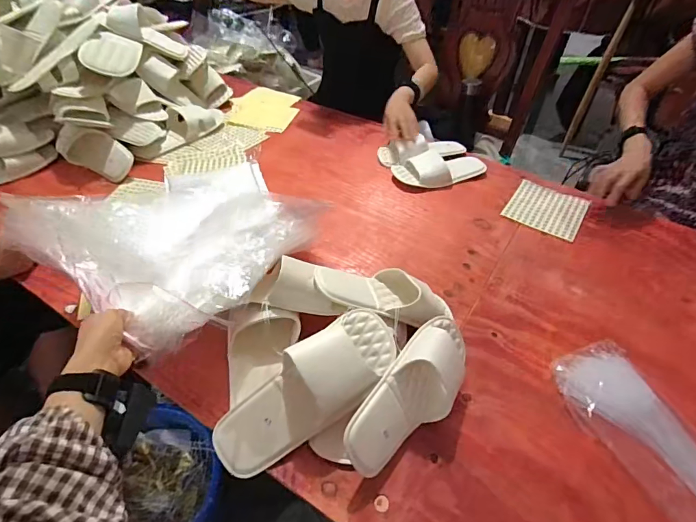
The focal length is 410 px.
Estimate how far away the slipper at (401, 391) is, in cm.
57.0
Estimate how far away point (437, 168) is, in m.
0.99
